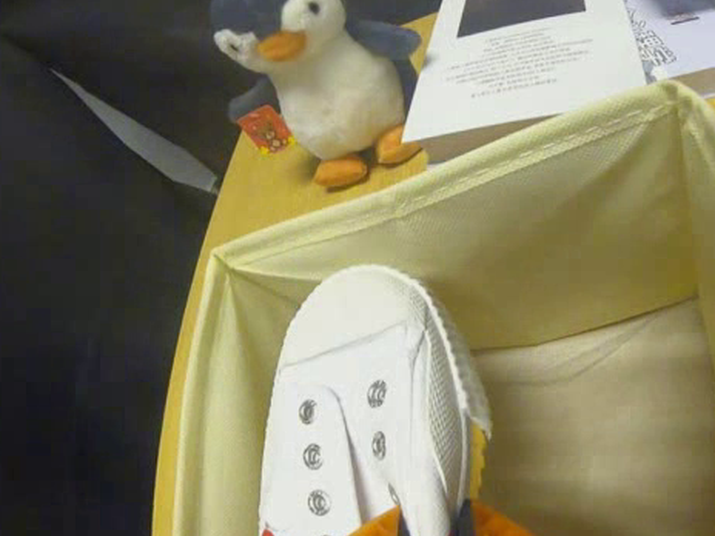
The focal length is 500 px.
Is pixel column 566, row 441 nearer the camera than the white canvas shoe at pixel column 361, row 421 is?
No.
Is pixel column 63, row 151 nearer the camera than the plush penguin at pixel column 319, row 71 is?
No.
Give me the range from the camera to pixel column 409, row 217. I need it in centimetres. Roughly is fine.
18 cm.
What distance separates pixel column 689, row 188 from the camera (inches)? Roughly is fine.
6 in.
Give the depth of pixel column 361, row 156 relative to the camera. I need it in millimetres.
482 mm.
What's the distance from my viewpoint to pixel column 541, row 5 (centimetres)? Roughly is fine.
35 cm.
